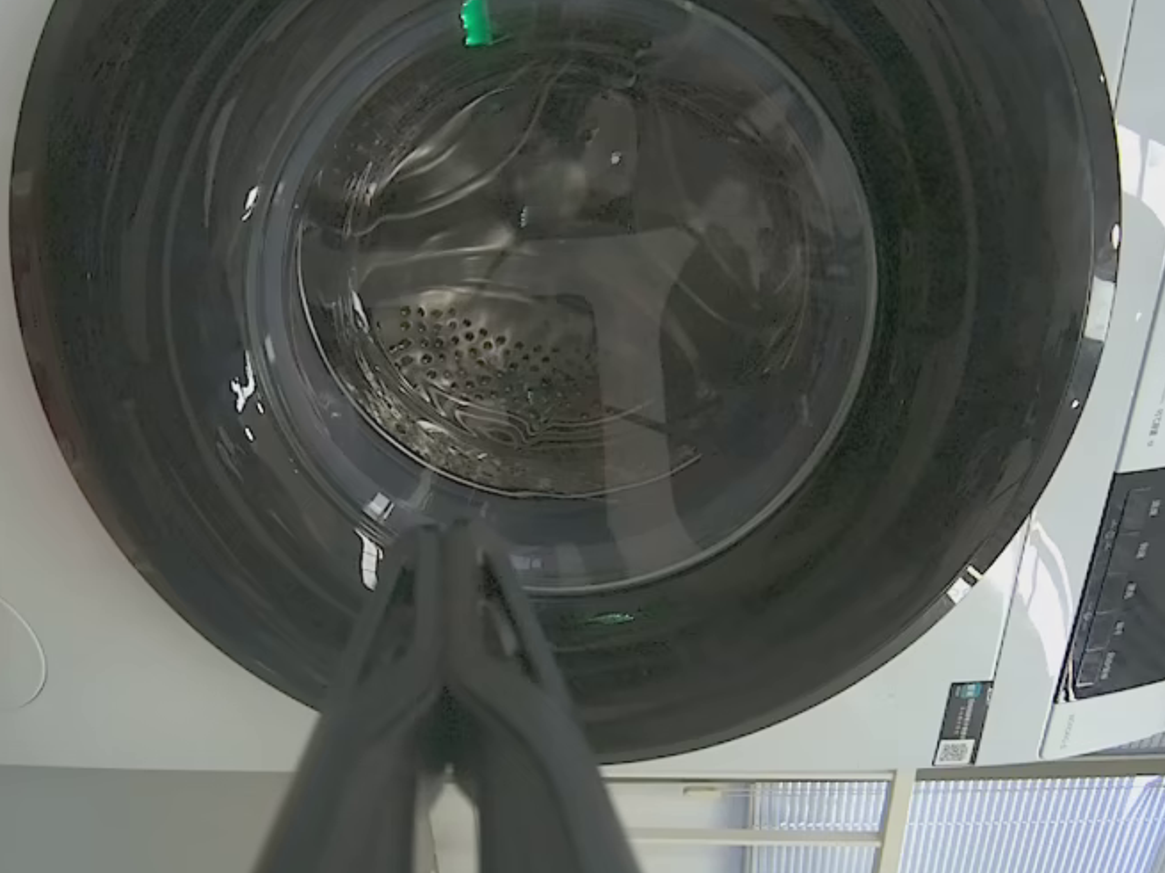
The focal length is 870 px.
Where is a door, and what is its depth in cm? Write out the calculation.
Location: (134, 219)
Edges: (15, 267), (1092, 267)
Span in pixels = 1092 - 15 = 1077 px
Actual span ≈ 42.3 cm
Distance = focal length * actual span / span in pixels = 870 * 42.3 / 1077 = 34.2 cm
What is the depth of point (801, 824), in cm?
156.3
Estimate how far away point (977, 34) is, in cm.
29.1
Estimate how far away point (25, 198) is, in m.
0.350
